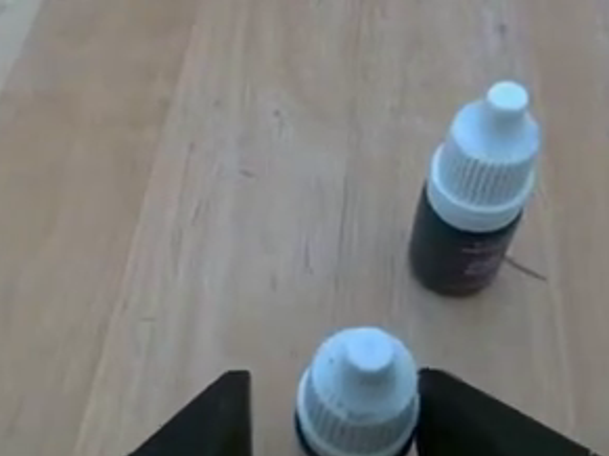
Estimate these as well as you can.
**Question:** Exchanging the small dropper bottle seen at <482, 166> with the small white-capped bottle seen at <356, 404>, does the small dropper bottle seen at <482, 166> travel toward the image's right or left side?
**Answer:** left

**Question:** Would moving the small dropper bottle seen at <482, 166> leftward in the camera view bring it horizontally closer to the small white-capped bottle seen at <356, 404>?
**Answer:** yes

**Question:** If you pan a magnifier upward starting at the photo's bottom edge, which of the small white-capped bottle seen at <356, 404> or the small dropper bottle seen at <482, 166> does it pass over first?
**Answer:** the small white-capped bottle

